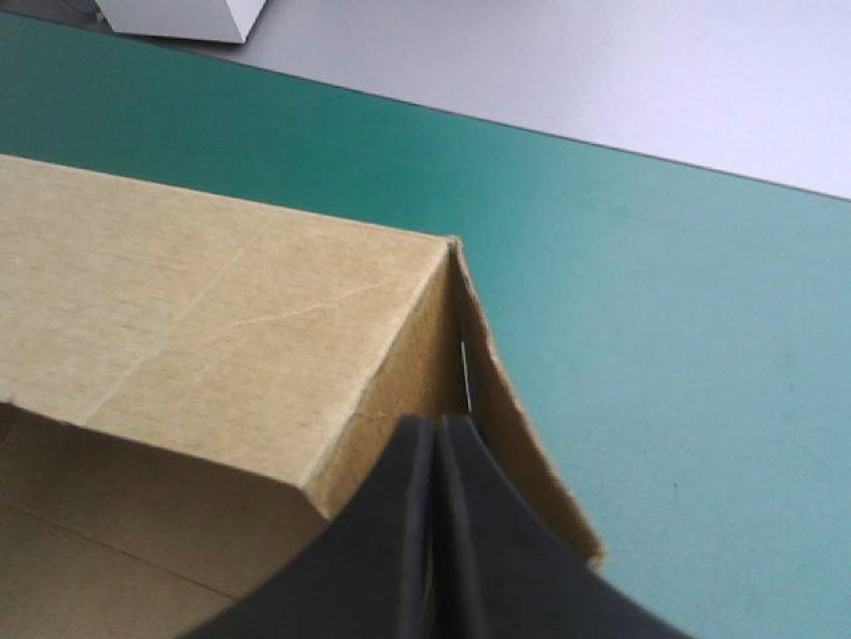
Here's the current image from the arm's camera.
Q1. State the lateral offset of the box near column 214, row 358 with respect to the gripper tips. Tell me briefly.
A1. About 5.2 cm to the left.

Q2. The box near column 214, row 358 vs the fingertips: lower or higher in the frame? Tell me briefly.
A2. In the frame, the box near column 214, row 358 appears higher than the fingertips.

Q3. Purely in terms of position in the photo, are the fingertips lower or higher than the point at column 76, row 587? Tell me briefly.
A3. In the photo, the fingertips appear higher than the point at column 76, row 587.

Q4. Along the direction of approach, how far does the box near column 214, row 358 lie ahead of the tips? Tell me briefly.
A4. Around 4.0 cm to go.

